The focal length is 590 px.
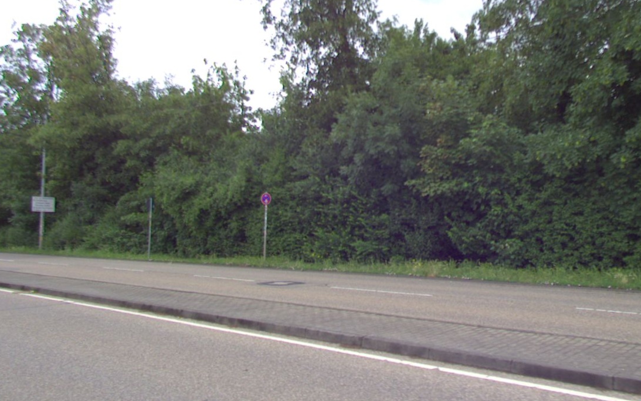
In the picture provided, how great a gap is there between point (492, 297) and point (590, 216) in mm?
4731

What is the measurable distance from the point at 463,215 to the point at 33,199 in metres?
30.7

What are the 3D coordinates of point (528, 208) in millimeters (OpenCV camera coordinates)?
(6046, 206, 16615)

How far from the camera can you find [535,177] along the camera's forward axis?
15670 millimetres

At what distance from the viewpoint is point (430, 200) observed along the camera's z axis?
1913cm

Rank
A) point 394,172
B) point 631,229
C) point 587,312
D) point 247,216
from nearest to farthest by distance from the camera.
point 587,312
point 631,229
point 394,172
point 247,216

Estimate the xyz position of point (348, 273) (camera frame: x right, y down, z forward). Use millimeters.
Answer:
(906, 2237, 18386)

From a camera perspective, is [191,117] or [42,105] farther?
[42,105]

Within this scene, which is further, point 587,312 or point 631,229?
point 631,229

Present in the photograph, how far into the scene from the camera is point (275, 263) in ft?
71.7

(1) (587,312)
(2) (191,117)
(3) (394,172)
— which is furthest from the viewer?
(2) (191,117)

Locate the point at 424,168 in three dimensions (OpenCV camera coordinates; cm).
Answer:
(323, -98, 1801)

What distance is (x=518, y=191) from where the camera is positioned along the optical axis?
16.2 m

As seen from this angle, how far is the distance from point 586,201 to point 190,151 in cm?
2050

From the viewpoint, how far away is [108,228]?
33.0 meters

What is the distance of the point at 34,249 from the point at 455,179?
3177 cm

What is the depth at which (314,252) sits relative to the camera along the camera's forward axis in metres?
21.9

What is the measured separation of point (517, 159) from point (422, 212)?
12.2 ft

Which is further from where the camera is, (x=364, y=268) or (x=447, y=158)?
(x=364, y=268)

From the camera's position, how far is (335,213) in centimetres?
2051

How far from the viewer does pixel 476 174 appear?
1715cm

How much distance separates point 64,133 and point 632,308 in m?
31.8

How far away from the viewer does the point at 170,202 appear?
89.6 ft
